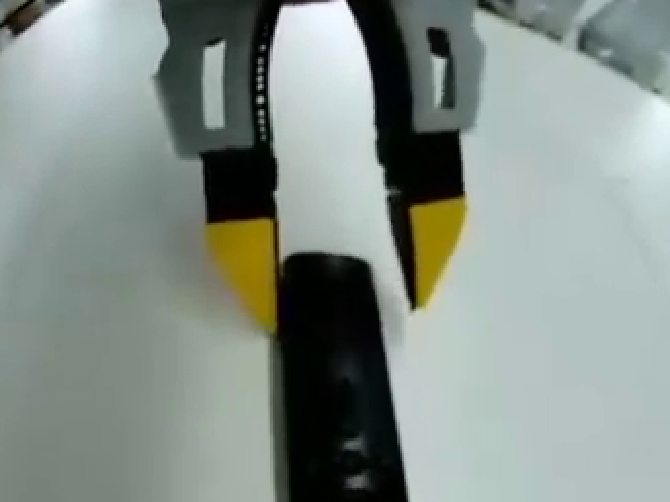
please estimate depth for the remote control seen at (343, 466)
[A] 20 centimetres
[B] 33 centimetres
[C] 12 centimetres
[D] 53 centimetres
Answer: C
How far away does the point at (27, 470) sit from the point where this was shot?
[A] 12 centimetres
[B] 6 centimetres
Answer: A
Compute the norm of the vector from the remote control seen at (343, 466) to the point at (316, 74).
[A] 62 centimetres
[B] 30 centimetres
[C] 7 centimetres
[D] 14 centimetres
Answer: B
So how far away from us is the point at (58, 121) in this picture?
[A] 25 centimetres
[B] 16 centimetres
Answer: A
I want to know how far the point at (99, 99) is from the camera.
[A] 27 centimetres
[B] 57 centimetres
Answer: A
